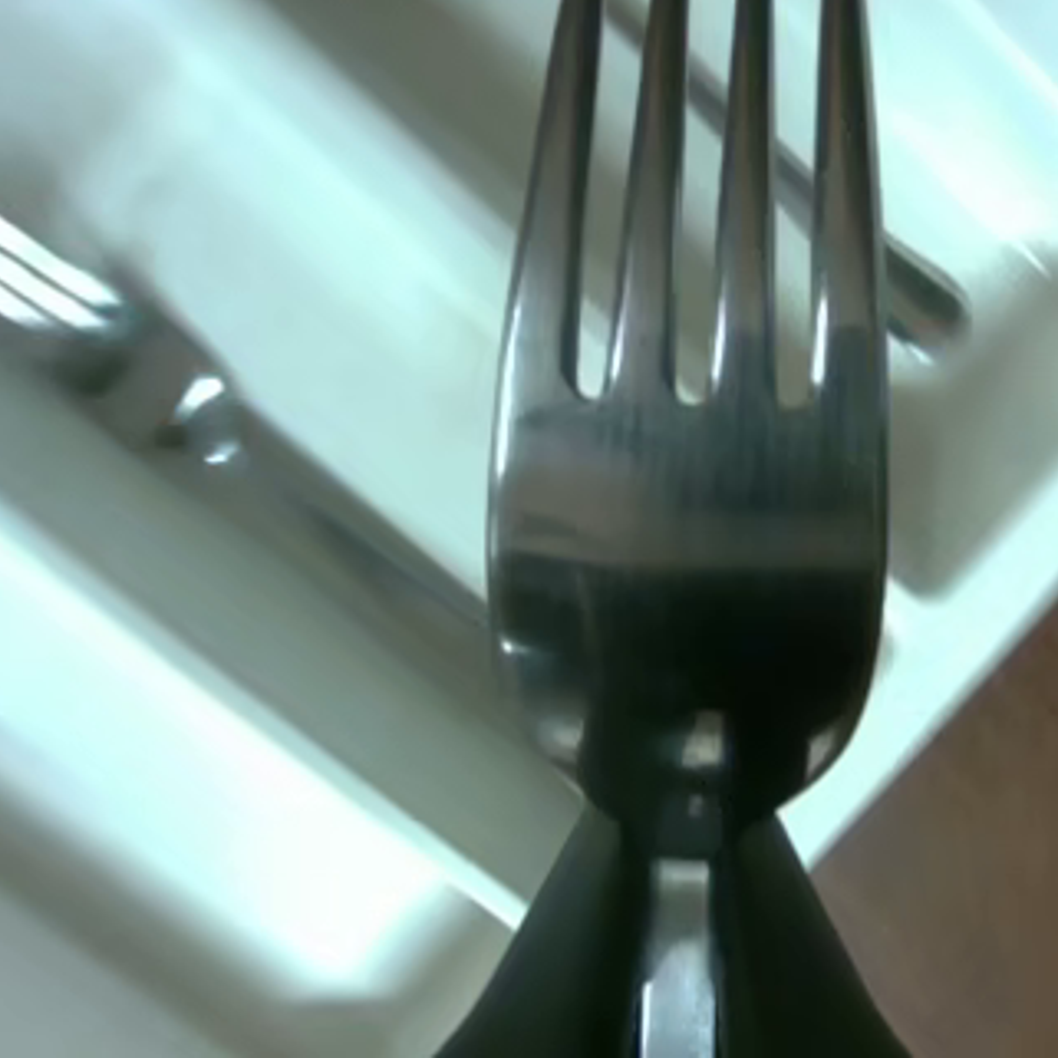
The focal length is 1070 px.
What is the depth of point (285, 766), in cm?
25.8
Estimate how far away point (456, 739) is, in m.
0.261
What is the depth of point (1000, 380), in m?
0.260
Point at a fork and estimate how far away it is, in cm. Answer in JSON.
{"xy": [687, 512], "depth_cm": 7.6}
